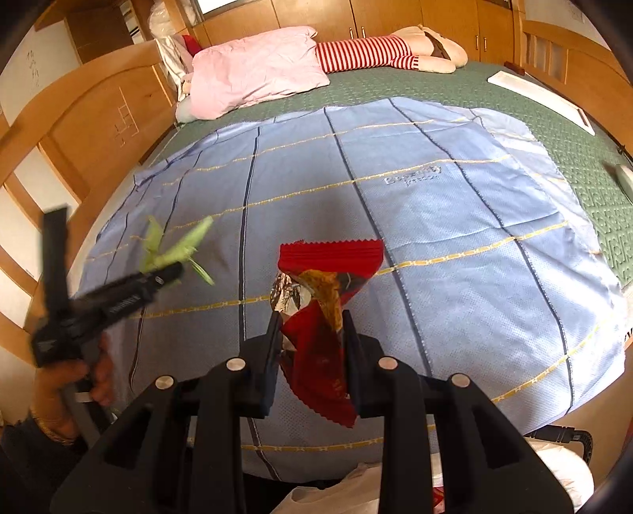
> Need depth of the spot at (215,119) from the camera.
That's 703 mm.
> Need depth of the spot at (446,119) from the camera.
That's 391 mm.
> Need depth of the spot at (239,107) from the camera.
That's 698 mm.
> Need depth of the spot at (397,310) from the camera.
That's 213 mm.
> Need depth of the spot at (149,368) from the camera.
That's 224 mm.
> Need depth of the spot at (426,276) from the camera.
That's 225 mm.
